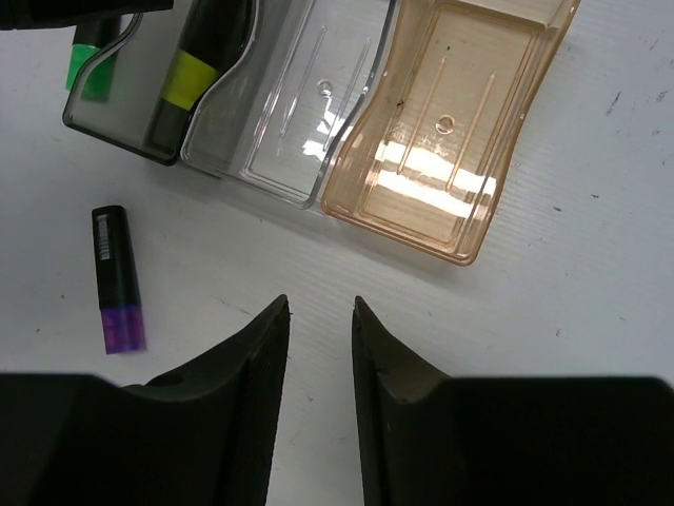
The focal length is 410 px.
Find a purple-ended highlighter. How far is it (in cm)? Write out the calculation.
Location: (116, 280)
Edges: (108, 206), (125, 352)
Apparent span = sqrt((125 - 108)**2 + (352 - 206)**2) = 147 px
Physical span ~ 10.5 cm
Distance = focal length * physical span / apparent span = 410 * 10.5 / 147 = 29.3 cm
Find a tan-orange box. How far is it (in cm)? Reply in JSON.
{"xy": [431, 138], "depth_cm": 25.9}
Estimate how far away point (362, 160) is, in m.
0.269
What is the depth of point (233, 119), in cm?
26.4
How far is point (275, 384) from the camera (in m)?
0.117
